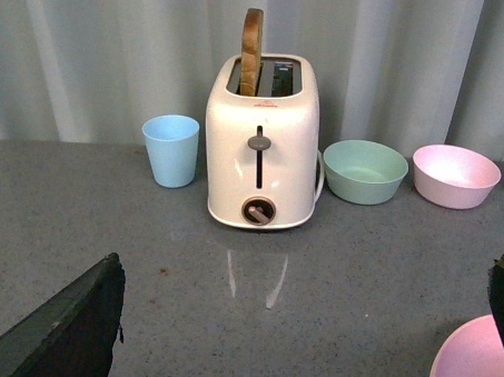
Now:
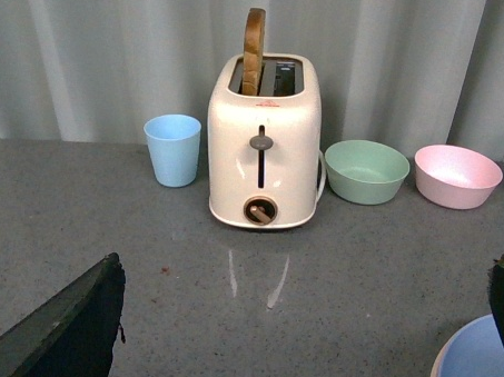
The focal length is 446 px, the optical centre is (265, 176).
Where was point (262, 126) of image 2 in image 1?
[259, 126]
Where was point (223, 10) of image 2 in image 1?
[221, 10]
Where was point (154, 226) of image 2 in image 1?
[152, 226]
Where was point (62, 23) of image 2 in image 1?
[60, 24]
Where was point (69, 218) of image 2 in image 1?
[67, 219]
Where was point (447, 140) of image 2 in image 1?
[446, 140]
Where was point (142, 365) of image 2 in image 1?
[141, 366]
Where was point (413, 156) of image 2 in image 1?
[411, 156]
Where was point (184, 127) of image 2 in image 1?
[182, 127]
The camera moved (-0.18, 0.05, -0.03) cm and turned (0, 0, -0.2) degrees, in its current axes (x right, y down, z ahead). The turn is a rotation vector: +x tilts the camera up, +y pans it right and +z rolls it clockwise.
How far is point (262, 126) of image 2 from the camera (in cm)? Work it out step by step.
Match in image 1: (259, 126)
Lens distortion: small
Without the rotation = (259, 126) rotated by (0, 0, 0.2) degrees = (259, 126)
Parallax in x = 259 - 262 = -3 px, too small to triangulate
Depth by eye ≈ 46.8 cm
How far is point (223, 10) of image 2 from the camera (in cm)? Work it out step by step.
Match in image 1: (221, 10)
Lens distortion: small
Without the rotation = (221, 10) rotated by (0, 0, 0.2) degrees = (222, 10)
Parallax in x = 222 - 223 = -1 px, too small to triangulate
Depth by eye ≈ 65.5 cm
